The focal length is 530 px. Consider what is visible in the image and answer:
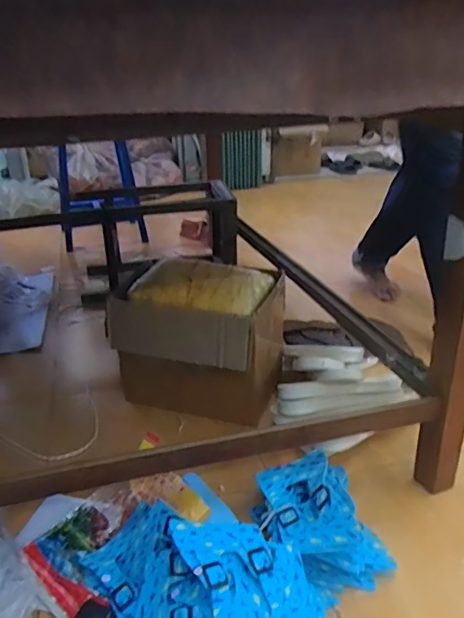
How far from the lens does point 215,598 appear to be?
63.3 centimetres

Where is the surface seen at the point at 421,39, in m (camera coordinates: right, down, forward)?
(0.204, -0.292, 0.613)

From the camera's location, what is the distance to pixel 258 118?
2.014 ft

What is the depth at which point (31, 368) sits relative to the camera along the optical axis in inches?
54.15

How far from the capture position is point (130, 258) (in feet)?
7.208

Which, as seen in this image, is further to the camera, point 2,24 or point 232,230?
point 232,230

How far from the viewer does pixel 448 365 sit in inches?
32.76

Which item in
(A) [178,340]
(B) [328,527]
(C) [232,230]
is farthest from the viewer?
(C) [232,230]

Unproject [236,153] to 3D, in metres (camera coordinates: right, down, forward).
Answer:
(0.014, -0.765, 2.697)

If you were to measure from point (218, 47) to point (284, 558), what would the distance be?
63.1 centimetres

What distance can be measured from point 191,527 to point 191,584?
72mm

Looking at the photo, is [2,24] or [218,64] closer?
[2,24]

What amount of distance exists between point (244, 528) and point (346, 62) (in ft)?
1.951

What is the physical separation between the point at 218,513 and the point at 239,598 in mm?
223

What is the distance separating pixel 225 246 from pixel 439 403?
944mm

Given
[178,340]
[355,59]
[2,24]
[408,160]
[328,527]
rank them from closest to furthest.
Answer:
[2,24]
[355,59]
[328,527]
[178,340]
[408,160]

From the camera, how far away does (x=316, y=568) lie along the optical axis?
2.506 ft

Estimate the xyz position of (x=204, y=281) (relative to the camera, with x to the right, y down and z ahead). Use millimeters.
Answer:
(-57, -53, 1066)

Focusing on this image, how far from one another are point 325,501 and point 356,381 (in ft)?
1.044

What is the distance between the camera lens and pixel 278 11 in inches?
21.94

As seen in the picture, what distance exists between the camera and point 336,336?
55.22 inches

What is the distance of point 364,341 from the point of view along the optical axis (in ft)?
3.442

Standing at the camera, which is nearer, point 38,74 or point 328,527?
point 38,74
